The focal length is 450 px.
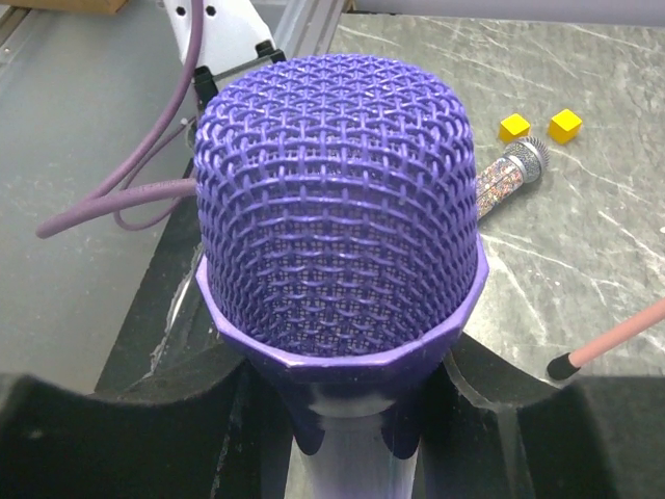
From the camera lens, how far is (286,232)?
62 mm

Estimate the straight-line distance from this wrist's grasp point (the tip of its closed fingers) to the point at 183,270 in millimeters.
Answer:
409

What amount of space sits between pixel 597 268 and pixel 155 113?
593mm

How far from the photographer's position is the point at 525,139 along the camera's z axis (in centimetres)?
47.0

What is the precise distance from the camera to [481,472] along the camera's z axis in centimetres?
5.9

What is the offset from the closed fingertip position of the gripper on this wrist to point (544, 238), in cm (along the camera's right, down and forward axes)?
(22.0, -3.0, 31.6)

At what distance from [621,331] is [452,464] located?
13.81 inches

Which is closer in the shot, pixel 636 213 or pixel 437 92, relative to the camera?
pixel 437 92

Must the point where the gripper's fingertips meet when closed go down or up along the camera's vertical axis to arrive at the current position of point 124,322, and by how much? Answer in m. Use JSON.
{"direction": "down", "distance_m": 0.060}

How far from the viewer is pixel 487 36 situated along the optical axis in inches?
24.25

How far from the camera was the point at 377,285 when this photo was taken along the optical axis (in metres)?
0.07

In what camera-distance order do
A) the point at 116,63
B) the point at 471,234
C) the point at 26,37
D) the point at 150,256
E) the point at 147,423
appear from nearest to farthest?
the point at 147,423 → the point at 471,234 → the point at 150,256 → the point at 116,63 → the point at 26,37

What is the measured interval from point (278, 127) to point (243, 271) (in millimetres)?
22

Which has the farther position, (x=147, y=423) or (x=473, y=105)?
(x=473, y=105)

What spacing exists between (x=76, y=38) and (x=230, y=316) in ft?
2.83

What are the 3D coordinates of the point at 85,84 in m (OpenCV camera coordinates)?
(-0.364, -0.245, 0.700)

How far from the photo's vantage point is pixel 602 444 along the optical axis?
2.9 cm

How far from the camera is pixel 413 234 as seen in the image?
0.06 m

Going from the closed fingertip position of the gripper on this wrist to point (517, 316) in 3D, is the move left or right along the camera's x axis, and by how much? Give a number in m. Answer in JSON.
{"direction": "right", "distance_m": 0.176}

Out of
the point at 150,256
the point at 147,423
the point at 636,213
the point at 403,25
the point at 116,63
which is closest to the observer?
the point at 147,423

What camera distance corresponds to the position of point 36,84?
0.72 m

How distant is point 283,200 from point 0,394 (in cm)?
3.5

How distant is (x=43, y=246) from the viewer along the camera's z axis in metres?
0.57

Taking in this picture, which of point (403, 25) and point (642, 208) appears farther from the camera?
point (403, 25)

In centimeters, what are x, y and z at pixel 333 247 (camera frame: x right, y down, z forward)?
(0.0, 0.0, 6.2)

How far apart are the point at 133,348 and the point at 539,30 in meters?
0.66

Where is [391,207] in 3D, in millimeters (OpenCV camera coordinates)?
(8, -6, 61)
